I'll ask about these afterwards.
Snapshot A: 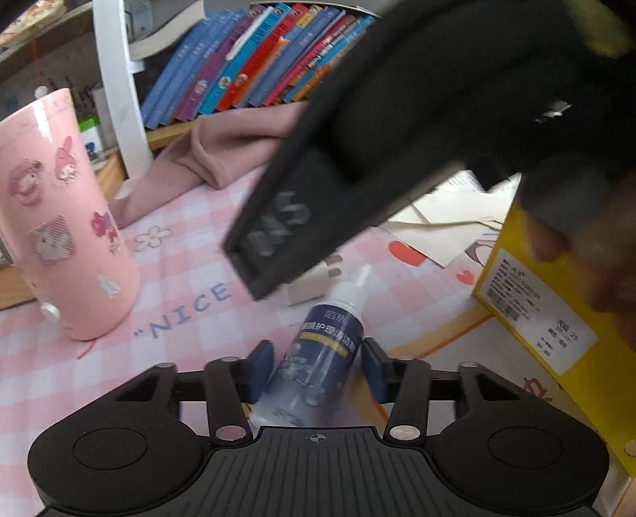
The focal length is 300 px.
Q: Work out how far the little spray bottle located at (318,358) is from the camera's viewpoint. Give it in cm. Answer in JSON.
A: {"result_cm": 13.0}
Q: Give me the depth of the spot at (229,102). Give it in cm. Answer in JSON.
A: {"result_cm": 41.6}
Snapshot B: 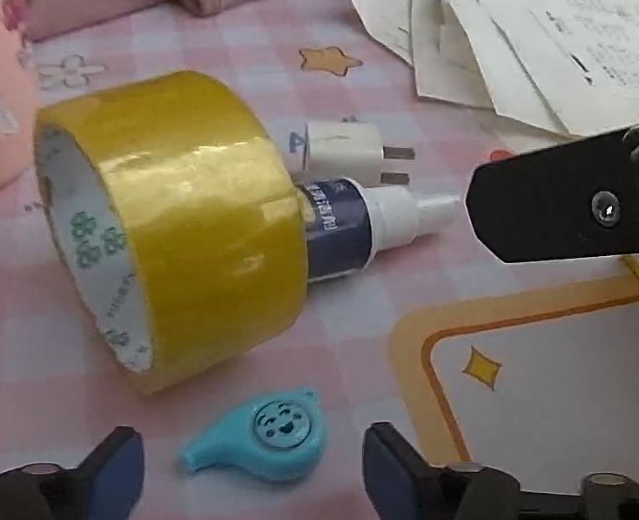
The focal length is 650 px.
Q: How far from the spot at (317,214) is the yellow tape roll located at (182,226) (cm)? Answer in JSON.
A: {"result_cm": 7.0}
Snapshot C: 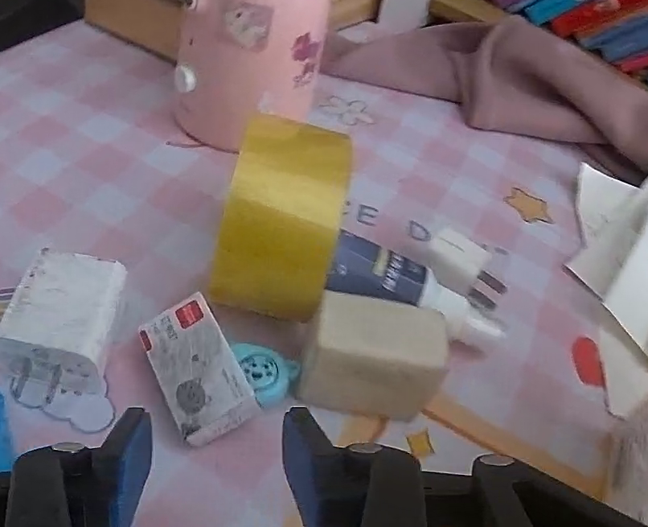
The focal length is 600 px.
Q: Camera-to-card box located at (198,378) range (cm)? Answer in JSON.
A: {"result_cm": 21.5}
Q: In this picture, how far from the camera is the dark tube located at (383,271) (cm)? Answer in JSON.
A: {"result_cm": 25.7}
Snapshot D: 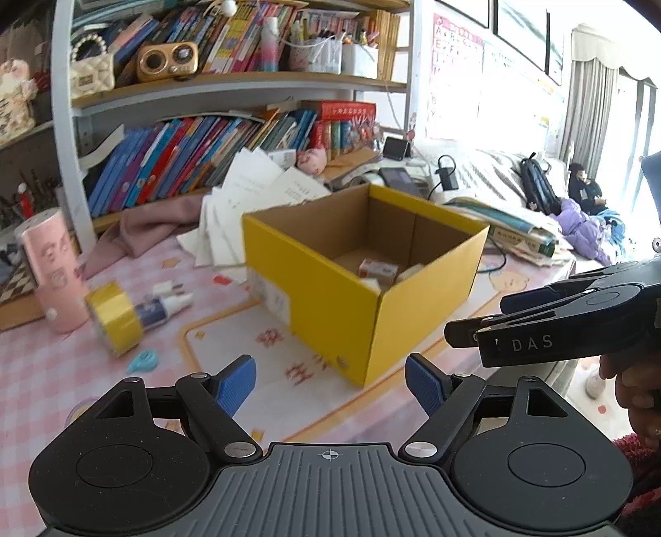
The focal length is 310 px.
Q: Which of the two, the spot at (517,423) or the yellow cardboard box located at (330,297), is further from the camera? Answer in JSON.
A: {"result": "yellow cardboard box located at (330,297)"}
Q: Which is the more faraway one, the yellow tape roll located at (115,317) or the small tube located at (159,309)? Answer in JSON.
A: {"result": "small tube"}
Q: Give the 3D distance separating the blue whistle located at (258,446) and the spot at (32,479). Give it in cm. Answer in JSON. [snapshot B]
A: {"result_cm": 8.3}
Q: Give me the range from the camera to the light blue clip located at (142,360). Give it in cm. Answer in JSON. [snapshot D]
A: {"result_cm": 28.9}
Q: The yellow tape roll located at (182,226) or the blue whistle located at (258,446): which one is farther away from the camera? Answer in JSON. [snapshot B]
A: {"result": "blue whistle"}
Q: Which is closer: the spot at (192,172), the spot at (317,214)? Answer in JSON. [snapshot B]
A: {"result": "spot at (192,172)"}
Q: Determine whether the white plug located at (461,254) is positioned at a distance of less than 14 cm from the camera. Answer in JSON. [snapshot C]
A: {"result": false}
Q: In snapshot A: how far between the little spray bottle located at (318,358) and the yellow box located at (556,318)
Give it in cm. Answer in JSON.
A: {"result_cm": 14.6}
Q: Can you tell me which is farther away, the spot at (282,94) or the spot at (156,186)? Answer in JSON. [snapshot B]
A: {"result": "spot at (282,94)"}
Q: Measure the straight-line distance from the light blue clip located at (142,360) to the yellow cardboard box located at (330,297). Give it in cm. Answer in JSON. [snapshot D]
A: {"result_cm": 22.2}
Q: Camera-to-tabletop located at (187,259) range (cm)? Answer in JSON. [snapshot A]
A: {"result_cm": 22.8}
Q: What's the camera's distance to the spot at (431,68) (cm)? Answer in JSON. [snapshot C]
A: {"result_cm": 46.8}
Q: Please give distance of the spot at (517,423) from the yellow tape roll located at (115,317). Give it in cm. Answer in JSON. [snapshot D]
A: {"result_cm": 34.1}
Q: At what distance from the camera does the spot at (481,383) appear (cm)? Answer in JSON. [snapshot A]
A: {"result_cm": 8.0}
